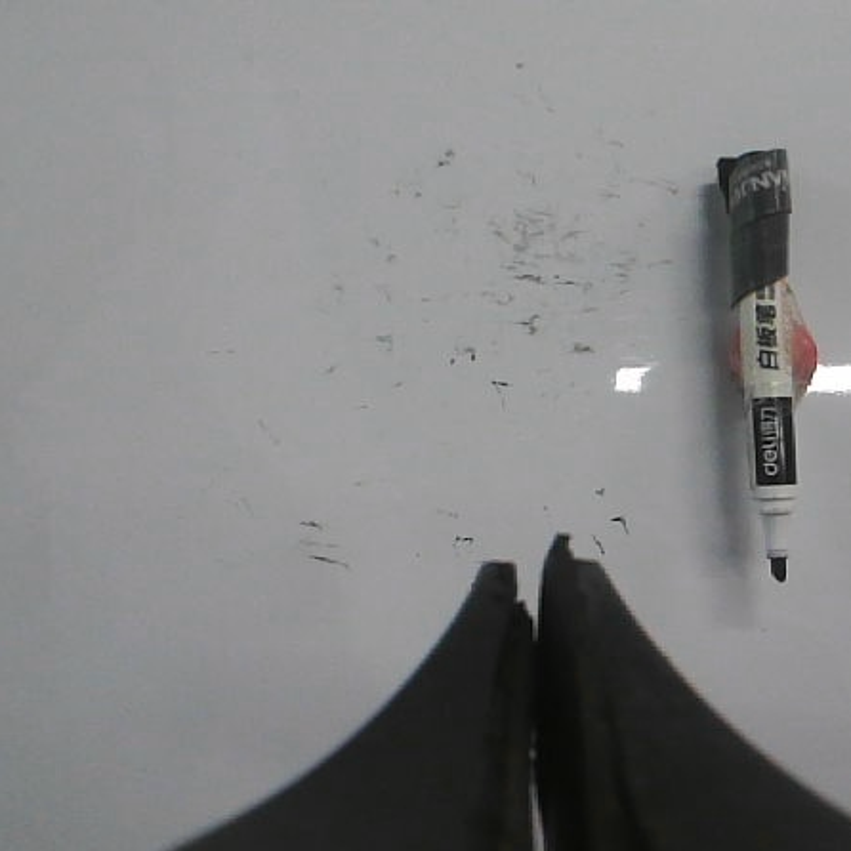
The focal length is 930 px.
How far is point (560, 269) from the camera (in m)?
0.32
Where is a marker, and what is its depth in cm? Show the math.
Pixel: (754, 180)
Opposite edges: (754, 151), (792, 510)
Apparent span = √((792 - 754)² + (510 - 151)²) = 361 px
Actual span ≈ 11.4 cm
Depth = focal length · actual span / apparent span = 930 · 11.4 / 361 = 29.4 cm
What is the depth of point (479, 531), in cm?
31.6
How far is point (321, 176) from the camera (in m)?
0.33
